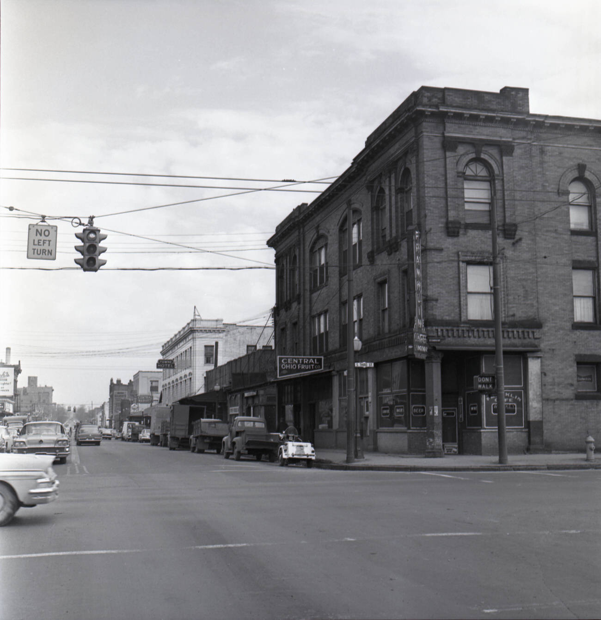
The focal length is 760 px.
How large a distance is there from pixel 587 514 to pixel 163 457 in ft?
84.7

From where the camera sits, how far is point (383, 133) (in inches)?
1266

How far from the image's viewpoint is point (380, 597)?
702cm

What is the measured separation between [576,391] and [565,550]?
831 inches

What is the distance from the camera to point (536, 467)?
23328mm

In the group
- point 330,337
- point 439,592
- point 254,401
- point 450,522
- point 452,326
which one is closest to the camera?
point 439,592

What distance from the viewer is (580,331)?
29656 mm

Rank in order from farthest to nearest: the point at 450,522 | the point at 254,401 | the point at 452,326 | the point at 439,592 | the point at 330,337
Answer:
the point at 254,401 → the point at 330,337 → the point at 452,326 → the point at 450,522 → the point at 439,592

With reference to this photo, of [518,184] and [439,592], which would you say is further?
[518,184]

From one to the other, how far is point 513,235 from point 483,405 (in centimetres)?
669

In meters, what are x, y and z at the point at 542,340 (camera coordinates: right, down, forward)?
(9.25, 1.15, 29.00)

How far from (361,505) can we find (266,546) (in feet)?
15.0

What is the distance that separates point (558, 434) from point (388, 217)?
11311mm

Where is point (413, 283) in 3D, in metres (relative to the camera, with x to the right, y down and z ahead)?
(4.26, -1.01, 28.56)

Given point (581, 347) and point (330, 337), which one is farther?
point (330, 337)

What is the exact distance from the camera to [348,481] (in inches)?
760

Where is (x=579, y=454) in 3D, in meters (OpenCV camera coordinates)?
(10.39, 5.36, 28.16)

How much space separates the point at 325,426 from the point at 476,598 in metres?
33.3

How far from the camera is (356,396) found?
34.3m

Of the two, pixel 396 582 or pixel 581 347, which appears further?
pixel 581 347

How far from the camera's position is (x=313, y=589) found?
24.1 ft

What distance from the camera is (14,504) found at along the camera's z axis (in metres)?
11.5

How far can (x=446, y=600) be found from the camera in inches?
271
